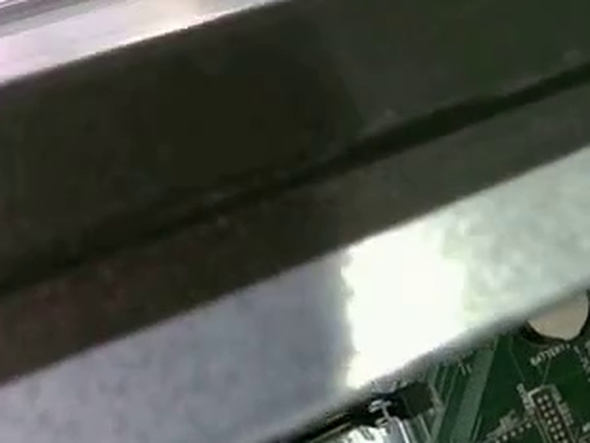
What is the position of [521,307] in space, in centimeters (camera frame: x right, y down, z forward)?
(1.1, 0.4, 3.9)

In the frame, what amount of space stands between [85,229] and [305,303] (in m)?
0.010

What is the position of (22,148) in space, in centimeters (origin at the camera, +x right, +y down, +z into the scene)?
(-1.1, -0.3, 3.1)

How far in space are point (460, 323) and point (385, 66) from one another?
1.3 centimetres

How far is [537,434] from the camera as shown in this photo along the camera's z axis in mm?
209

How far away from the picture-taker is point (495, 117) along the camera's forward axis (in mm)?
40

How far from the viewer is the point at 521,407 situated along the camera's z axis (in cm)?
20.9

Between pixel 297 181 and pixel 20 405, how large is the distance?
0.051 ft

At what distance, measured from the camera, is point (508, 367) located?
209mm

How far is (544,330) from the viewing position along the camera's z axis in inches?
8.15

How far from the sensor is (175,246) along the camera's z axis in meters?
0.033

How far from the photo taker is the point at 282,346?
34 mm

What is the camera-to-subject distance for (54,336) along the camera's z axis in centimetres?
3.1

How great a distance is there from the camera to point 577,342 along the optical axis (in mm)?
218

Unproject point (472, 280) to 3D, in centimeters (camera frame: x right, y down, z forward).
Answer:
(0.8, 0.3, 3.8)

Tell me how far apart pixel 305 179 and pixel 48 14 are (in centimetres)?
18.9
